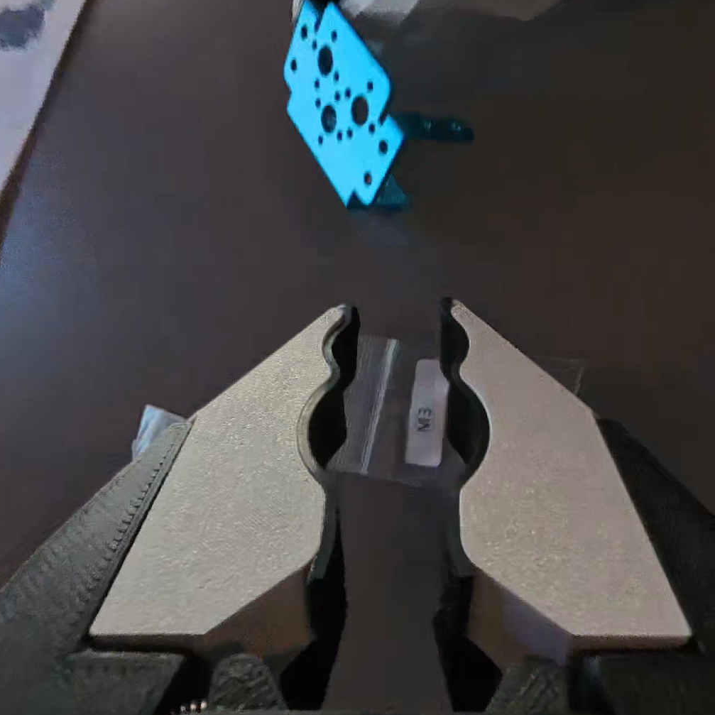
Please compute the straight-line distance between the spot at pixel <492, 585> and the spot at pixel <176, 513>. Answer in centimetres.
about 4.4 cm

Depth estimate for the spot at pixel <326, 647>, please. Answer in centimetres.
about 15.0 cm

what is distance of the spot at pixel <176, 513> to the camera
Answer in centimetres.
about 8.1 cm

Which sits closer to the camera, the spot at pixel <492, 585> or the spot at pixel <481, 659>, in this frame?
the spot at pixel <492, 585>

